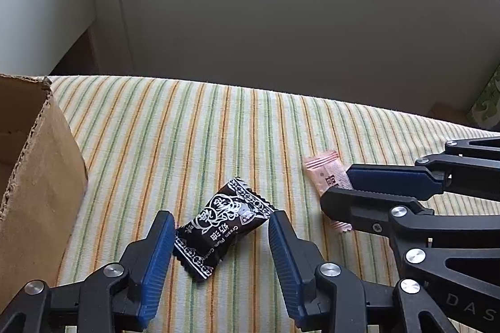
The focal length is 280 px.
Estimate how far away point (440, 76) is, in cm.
55.6
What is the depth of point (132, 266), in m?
0.079
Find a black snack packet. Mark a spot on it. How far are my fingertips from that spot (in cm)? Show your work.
Where the fingertips would meet: pixel (221, 219), depth: about 13.1 cm
Black snack packet: pixel (235, 210), depth: about 12.3 cm
Forward = object depth - fingertip depth = 12.3 - 13.1 = -0.8 cm
Right of the fingertips: about 0.6 cm
Down from the fingertips: about -0.6 cm
Straight-line distance = sqrt(forward^2 + right^2 + down^2) = sqrt((-0.8)^2 + 0.6^2 + (-0.6)^2) = 1.2 cm
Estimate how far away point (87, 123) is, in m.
0.165
